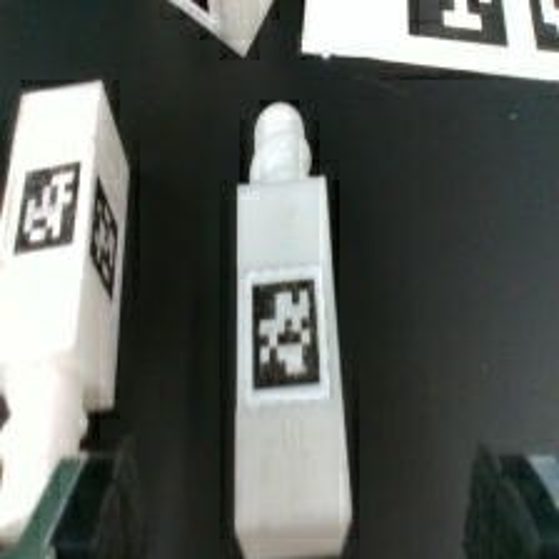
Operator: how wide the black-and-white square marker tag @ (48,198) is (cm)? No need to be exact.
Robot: 2 centimetres
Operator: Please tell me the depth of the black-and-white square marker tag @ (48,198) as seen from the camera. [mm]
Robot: 136 millimetres
